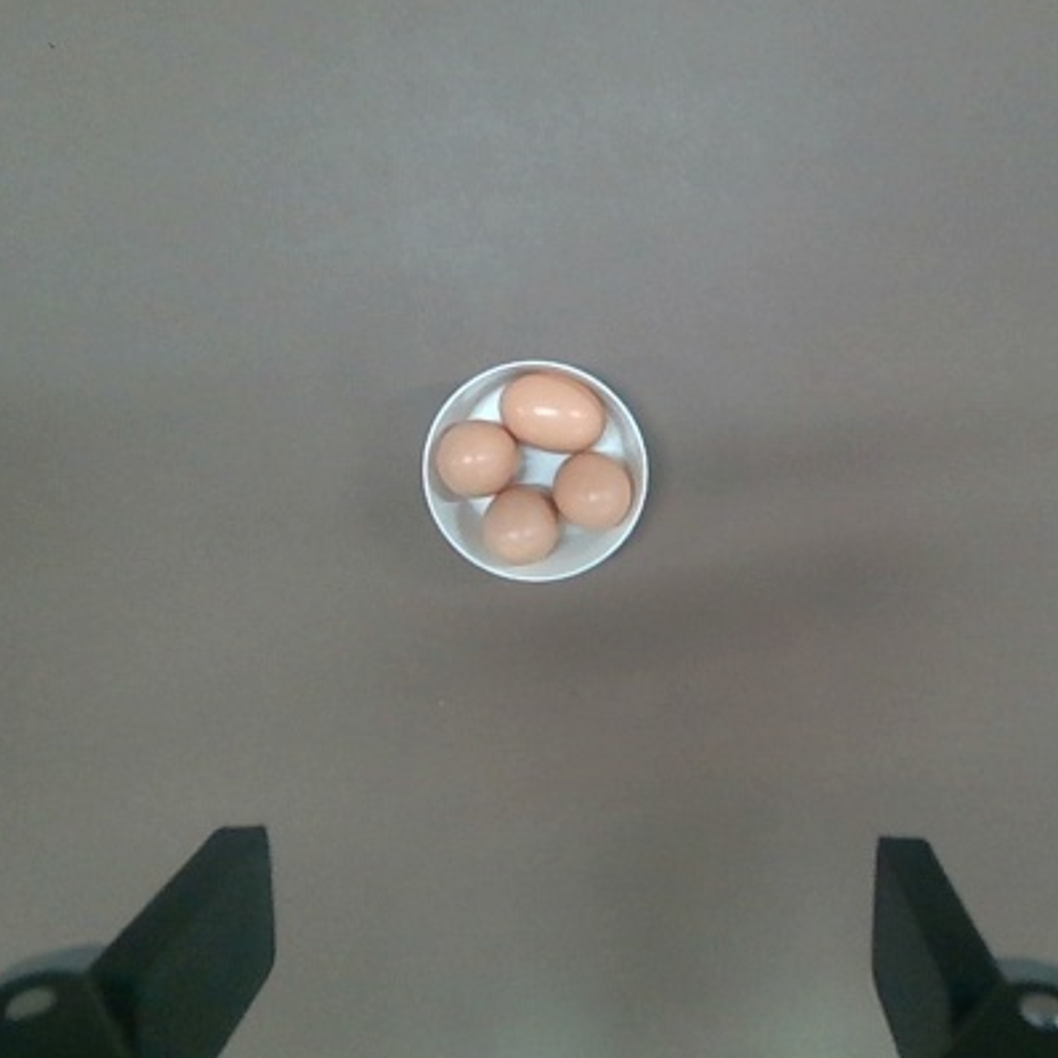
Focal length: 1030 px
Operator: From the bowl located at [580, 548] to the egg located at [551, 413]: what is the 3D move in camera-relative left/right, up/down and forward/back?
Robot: Left by 1.4 centimetres, up by 7.3 centimetres and back by 1.9 centimetres.
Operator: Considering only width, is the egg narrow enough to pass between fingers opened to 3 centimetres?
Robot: No.
